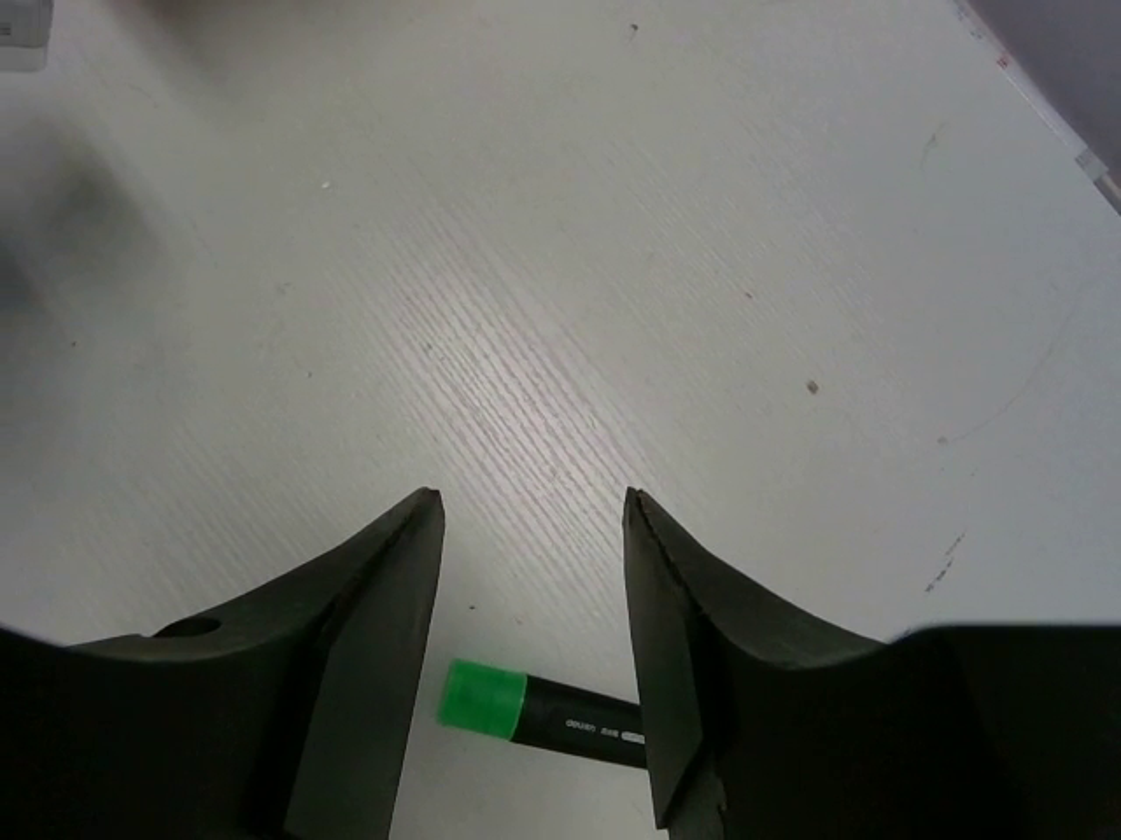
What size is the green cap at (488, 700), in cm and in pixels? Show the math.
Real size: about 3.2 cm
Opposite edges: (445, 690), (520, 708)
Size in the image = sqrt((520 - 445)^2 + (708 - 690)^2) = 77 px
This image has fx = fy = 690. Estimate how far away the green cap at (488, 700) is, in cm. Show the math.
Depth = focal length * real size / size in the image = 690 * 3.2 / 77 = 28.7 cm
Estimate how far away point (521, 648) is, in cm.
30.0
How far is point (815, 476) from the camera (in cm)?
33.3
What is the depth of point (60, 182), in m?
0.30
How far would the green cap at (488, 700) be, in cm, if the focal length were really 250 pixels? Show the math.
Depth = focal length * real size / size in the image = 250 * 3.2 / 77 = 10.4 cm
